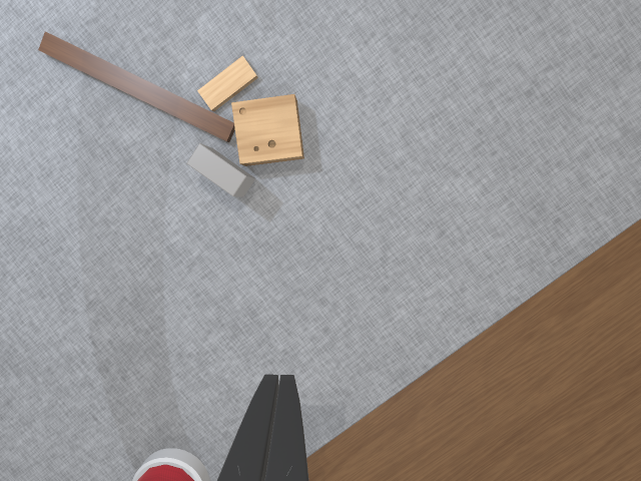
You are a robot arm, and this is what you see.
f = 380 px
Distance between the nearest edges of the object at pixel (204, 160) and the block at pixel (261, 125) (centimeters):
0.5
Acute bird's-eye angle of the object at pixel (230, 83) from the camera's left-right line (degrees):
35
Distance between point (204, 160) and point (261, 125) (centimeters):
6.8
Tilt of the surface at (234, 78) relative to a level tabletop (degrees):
0
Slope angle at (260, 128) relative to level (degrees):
0
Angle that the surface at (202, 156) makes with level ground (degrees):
0
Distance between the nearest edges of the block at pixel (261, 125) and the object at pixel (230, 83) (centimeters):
1.3
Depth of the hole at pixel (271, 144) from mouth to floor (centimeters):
0.7
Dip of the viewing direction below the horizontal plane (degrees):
83
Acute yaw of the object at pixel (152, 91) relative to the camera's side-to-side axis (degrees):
26
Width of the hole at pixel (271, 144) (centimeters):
0.8
